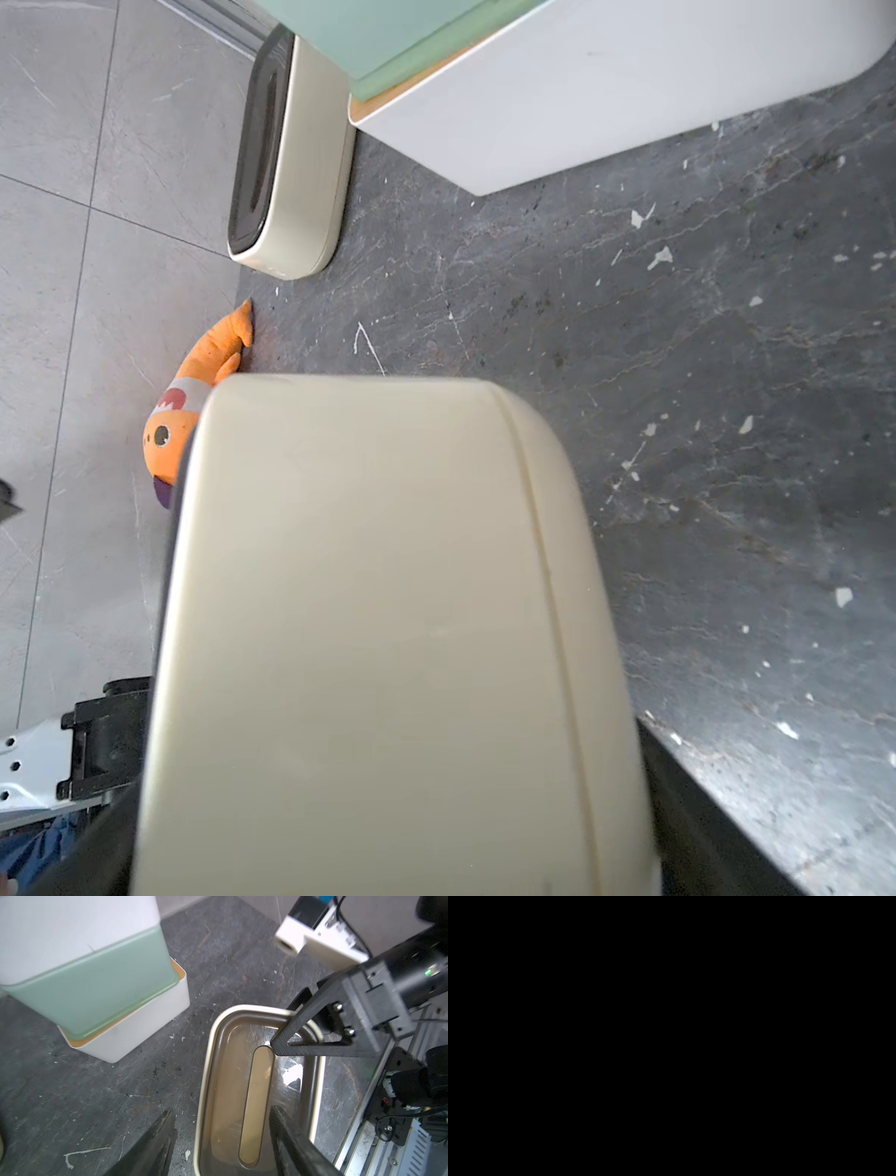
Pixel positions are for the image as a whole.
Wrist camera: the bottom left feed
**Question:** distance left right from fingers to the lid seen at column 230, row 1077? Measure in m.
**Answer:** right: 0.008

**Question:** how far forward must the claw go to be level with the lid seen at column 230, row 1077
Measure in m.
**Answer:** 0.071

